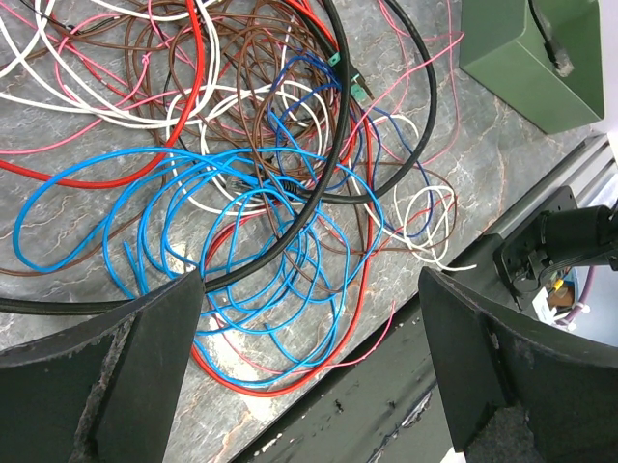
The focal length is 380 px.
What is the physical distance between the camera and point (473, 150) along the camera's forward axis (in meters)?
0.386

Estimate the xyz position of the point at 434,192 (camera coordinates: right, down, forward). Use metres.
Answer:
(0.108, -0.037, 0.341)

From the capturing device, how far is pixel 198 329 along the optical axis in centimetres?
21.1

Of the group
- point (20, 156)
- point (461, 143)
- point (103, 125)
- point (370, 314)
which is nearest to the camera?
point (20, 156)

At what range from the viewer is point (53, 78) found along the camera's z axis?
18.7 cm

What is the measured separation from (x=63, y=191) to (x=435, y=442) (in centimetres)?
30.9

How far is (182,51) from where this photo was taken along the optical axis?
0.223m

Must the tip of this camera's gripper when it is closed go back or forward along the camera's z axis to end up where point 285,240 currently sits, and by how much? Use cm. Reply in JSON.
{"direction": "forward", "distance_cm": 6.8}

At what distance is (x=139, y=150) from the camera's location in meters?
0.184

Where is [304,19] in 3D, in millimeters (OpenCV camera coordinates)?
(-7, -150, 264)

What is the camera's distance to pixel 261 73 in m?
0.253

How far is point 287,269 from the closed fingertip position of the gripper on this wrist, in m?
0.098

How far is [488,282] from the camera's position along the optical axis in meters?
0.367

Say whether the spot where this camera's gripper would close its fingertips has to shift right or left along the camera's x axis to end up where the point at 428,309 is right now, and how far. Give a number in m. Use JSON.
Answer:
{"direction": "right", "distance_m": 0.043}

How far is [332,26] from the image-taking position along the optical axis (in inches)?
10.54

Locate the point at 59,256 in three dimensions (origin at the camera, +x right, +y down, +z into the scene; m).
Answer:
(-0.122, 0.011, 0.179)

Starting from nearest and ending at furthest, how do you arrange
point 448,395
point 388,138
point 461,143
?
1. point 448,395
2. point 388,138
3. point 461,143

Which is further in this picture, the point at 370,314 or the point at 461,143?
the point at 461,143

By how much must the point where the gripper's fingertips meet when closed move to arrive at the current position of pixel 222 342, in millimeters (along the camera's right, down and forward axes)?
(-51, 45, 69)

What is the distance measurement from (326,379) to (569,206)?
40.1 cm

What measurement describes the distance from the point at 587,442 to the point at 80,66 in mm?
246

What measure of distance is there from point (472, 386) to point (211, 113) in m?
0.192

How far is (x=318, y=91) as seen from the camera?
27.5 cm

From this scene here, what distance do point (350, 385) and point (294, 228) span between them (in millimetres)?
123

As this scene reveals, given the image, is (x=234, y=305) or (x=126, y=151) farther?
(x=234, y=305)

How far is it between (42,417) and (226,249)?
16.4 cm

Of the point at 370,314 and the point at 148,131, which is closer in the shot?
the point at 148,131
